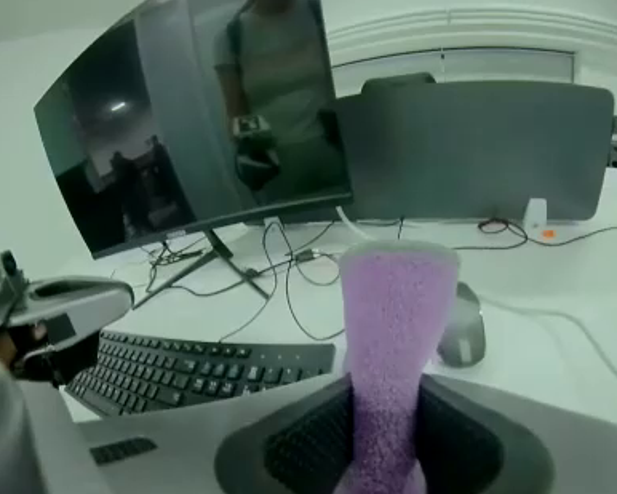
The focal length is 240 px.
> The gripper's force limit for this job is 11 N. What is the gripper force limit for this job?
The gripper force limit is 11 N.
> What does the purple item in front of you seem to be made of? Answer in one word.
Sponge
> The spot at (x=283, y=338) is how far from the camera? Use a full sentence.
Along the camera's viewing axis, the spot at (x=283, y=338) is 29.1 centimetres out.
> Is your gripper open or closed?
Your gripper is closed around the purple item.
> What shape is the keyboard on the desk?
A long rectangle
